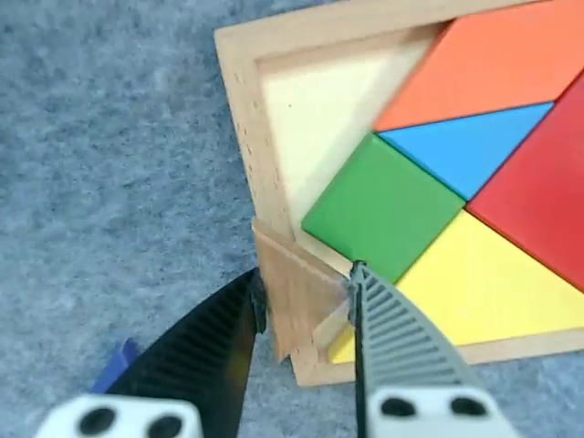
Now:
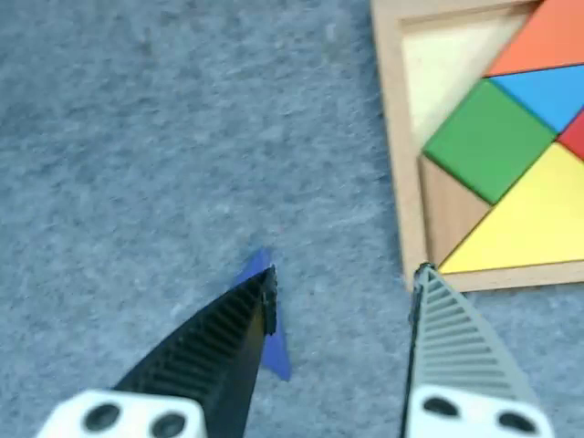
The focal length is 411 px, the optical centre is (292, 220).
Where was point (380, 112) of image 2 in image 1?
[245, 174]
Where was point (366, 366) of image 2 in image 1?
out of view
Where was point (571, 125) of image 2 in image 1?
[484, 189]
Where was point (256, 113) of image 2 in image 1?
[89, 183]
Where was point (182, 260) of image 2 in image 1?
[32, 358]
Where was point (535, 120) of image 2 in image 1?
[439, 185]
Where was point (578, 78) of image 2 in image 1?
[495, 129]
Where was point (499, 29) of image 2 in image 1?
[394, 61]
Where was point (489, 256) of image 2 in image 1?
hidden
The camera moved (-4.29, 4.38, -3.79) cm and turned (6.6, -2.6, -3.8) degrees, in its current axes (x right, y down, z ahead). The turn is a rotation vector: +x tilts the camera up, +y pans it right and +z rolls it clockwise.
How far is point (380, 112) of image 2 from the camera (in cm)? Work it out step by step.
In image 1: (245, 174)
Lens distortion: small
With the camera's turn undone = (245, 174) rotated by (-6.6, 2.6, 3.8) degrees = (266, 219)
Disparity in x = 266 - 380 = -114 px
Pixels from centre = 266 - 292 = -26 px
Depth = (focal length * move right - pixels from centre * move ahead) / disparity = (411 * (-4.29) - (-26) * (-3.79)) / (-114) = (-1763.19 - 98.54) / (-114) = -1861.73 / (-114) = 16.3 cm
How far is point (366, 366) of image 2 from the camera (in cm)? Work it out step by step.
In image 1: out of view, so can't triangulate
Depth by eye ~ 19.2 cm
